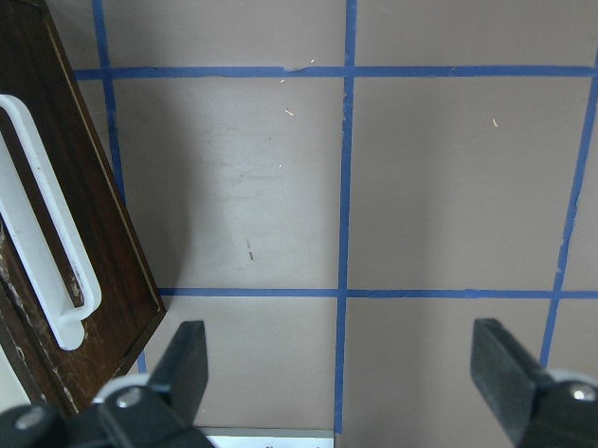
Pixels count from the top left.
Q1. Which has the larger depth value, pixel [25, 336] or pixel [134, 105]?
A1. Pixel [134, 105]

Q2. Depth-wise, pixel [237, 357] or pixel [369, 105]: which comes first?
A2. Pixel [369, 105]

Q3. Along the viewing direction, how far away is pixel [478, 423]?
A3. 21.3 inches

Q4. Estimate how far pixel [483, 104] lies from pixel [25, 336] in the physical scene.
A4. 16.9 inches

